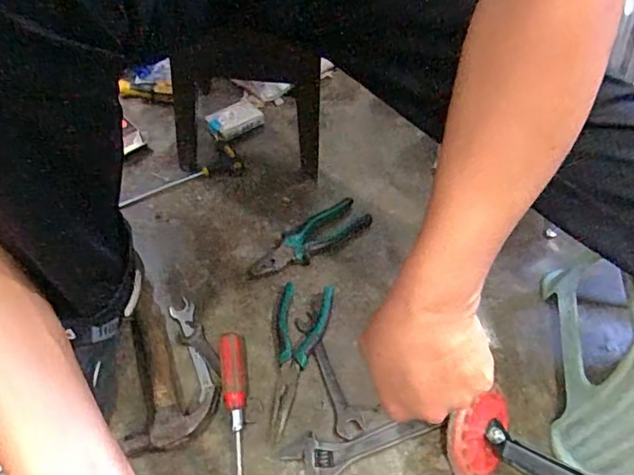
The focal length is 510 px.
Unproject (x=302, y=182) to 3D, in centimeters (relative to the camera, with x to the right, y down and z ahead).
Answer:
(-2.2, -8.4, 78.0)

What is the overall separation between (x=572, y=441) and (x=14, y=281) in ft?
1.828

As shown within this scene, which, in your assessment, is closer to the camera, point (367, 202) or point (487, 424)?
point (487, 424)

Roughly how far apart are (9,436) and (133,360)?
292 mm

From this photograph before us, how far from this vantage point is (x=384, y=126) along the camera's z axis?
2.927 feet

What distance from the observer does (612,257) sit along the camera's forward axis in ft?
1.518

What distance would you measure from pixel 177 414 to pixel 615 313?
589 mm

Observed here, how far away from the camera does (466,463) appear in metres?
0.509

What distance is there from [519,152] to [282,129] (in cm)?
60.5

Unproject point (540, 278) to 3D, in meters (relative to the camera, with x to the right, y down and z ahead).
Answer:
(0.326, 0.060, 0.746)

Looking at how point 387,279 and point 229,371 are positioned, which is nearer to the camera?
point 229,371

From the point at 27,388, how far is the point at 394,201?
58.0cm

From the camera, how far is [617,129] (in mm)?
449

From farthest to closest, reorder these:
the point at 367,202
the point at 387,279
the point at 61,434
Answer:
the point at 367,202
the point at 387,279
the point at 61,434

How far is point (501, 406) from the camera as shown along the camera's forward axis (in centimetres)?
55.5

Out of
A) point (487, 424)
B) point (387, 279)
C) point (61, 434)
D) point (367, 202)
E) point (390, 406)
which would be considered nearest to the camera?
point (61, 434)

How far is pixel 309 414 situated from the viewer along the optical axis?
580 mm

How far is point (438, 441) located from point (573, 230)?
27.5 cm

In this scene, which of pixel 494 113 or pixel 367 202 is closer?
pixel 494 113

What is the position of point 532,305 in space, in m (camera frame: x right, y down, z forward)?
(0.297, 0.094, 0.704)

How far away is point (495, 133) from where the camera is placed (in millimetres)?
309

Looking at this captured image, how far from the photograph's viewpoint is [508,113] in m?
0.303

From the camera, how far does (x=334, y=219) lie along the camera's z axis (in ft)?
2.437
